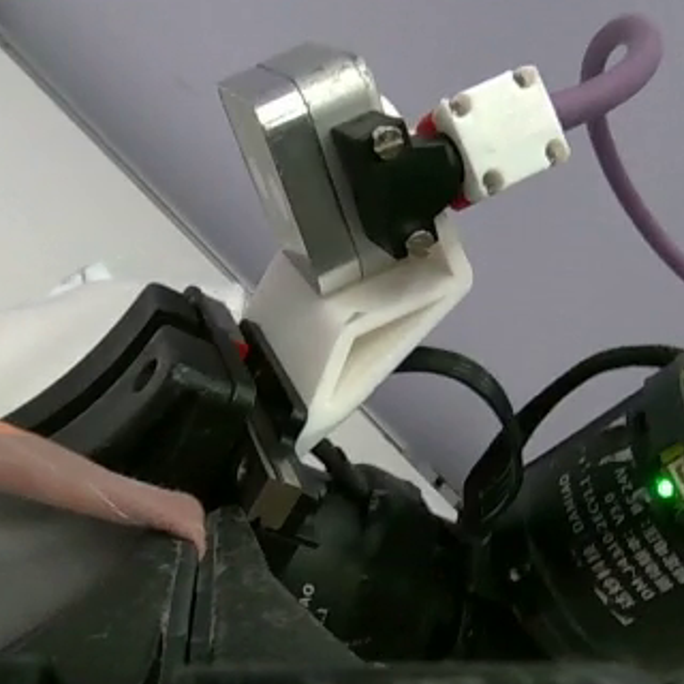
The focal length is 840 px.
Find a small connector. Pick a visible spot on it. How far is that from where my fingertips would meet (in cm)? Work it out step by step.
Where the fingertips would meet: pixel (212, 515), depth ≈ 14.9 cm
Small connector: pixel (503, 125), depth ≈ 14.4 cm
Ahead = object depth - fingertip depth = 14.4 - 14.9 = -0.5 cm
Right of the fingertips ≈ 5.1 cm
Down from the fingertips ≈ -6.8 cm
Distance = √(ahead² + right² + down²) = √((-0.5)² + 5.1² + (-6.8)²) = 8.5 cm
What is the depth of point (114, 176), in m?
0.762
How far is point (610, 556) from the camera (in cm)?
16.7
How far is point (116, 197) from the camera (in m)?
0.750
